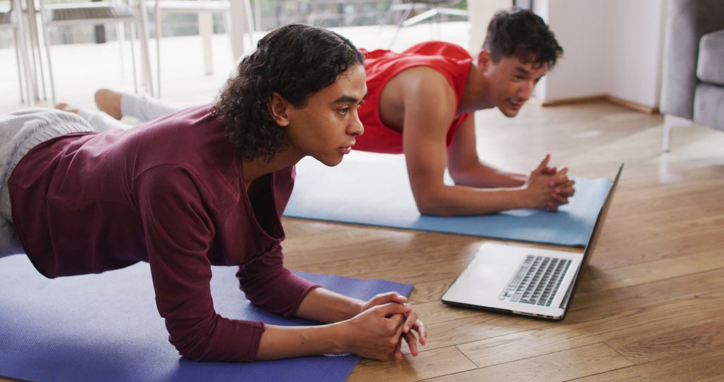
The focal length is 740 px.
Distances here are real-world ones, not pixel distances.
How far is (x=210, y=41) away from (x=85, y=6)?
115cm

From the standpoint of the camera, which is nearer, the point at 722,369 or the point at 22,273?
the point at 722,369

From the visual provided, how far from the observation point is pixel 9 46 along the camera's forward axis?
5.20 metres

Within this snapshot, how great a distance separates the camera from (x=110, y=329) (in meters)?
1.48

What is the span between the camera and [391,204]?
7.23 feet

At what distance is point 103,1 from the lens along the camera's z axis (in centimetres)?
487

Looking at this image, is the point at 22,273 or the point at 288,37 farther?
the point at 22,273

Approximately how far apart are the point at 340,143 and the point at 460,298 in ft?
1.76

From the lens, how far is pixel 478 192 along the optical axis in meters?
2.07

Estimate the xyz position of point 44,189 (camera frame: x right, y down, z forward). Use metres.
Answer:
(-0.56, 0.00, 1.32)

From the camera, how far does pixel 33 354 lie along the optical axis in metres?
1.38

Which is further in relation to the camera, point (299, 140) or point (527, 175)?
point (527, 175)

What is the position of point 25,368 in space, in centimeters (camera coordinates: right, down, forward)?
(-60, 32, 133)

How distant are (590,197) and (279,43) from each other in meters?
1.34

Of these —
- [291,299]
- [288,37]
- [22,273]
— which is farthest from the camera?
[22,273]

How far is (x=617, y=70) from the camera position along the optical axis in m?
3.62

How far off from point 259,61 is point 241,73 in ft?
0.16

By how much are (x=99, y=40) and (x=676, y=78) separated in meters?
4.16

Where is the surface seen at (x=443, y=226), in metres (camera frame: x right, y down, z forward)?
(0.22, 0.09, 2.00)

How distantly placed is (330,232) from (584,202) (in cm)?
74

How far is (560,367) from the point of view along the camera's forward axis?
1.31 metres

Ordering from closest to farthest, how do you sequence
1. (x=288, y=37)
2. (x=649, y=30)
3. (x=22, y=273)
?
(x=288, y=37), (x=22, y=273), (x=649, y=30)

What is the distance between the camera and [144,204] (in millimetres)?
1143
